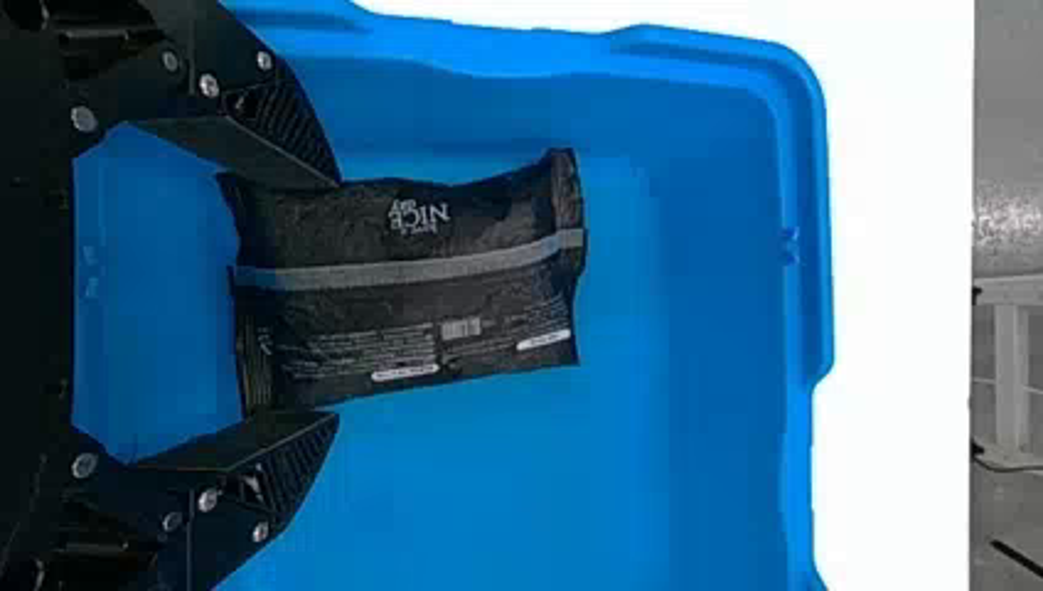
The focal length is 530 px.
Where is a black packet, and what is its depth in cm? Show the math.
Position in the image: (412, 296)
Edges: (239, 294), (582, 264)
Size in pixels = sqrt((582 - 239)^2 + (294 - 264)^2) = 344 px
Physical size: about 13.0 cm
Depth = focal length * physical size / size in pixels = 530 * 13.0 / 344 = 20.0 cm
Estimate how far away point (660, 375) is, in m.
0.26
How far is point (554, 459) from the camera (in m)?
0.24
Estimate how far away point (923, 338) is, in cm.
31.2
